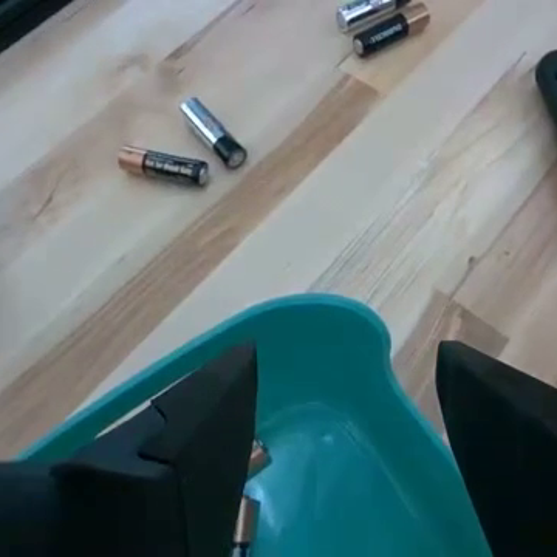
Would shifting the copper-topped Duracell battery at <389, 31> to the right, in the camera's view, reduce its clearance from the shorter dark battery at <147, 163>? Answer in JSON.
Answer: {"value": "no"}
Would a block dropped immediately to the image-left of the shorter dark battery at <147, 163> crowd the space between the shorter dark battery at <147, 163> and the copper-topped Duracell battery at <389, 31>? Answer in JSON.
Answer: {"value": "no"}
